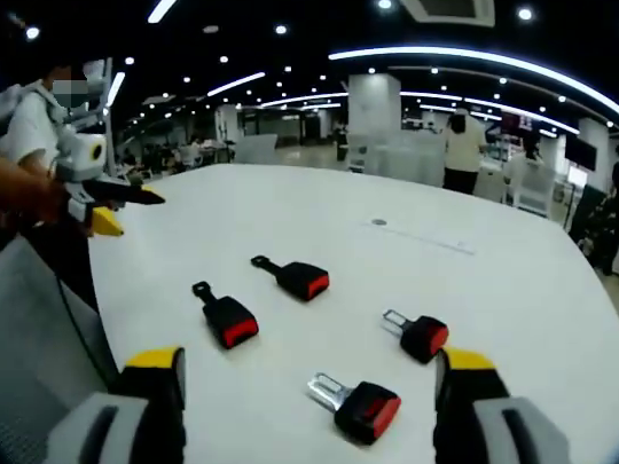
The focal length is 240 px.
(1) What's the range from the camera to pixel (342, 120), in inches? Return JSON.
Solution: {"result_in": 216.7}
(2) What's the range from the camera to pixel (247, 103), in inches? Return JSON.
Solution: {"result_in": 221.6}
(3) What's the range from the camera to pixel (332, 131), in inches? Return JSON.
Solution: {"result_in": 223.6}
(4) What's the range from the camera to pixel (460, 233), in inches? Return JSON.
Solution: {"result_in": 21.2}
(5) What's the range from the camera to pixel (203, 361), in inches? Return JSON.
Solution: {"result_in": 9.0}
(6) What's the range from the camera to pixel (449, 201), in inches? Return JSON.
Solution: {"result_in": 31.8}
